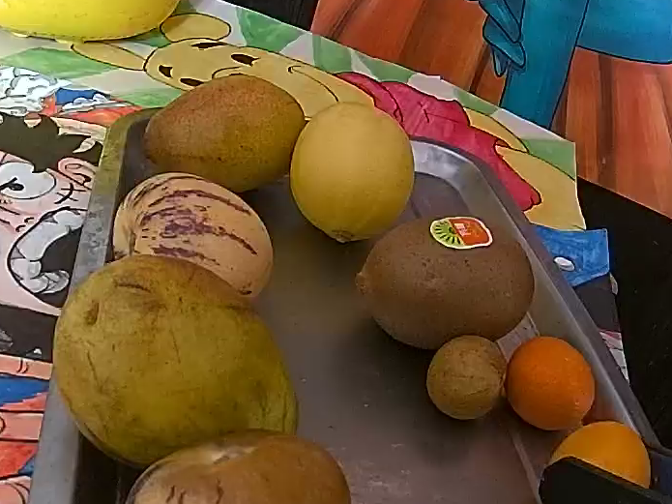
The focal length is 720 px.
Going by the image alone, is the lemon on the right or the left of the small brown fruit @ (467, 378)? left
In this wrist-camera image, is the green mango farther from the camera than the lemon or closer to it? closer
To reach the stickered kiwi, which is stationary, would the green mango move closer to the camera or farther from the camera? farther
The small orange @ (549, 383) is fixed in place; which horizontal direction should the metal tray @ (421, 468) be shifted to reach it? right
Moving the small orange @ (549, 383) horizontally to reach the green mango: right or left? left
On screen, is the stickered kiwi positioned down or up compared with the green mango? up
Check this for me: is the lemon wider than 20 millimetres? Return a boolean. true
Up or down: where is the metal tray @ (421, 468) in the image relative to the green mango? down
